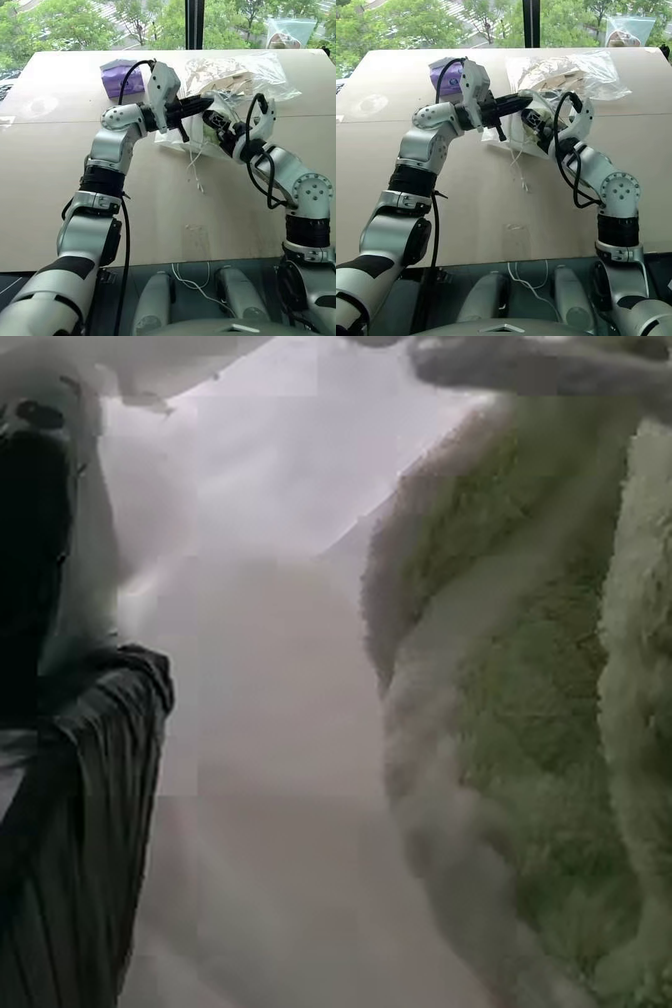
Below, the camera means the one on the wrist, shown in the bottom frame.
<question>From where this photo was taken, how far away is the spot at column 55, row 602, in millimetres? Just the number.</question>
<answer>103</answer>
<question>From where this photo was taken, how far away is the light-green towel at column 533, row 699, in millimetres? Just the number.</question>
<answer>107</answer>
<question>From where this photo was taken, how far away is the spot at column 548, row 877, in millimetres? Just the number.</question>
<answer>100</answer>
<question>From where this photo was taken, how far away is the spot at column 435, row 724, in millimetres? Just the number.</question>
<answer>113</answer>
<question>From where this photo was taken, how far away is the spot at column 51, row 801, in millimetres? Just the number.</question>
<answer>69</answer>
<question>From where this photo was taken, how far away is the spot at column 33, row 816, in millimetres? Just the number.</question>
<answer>67</answer>
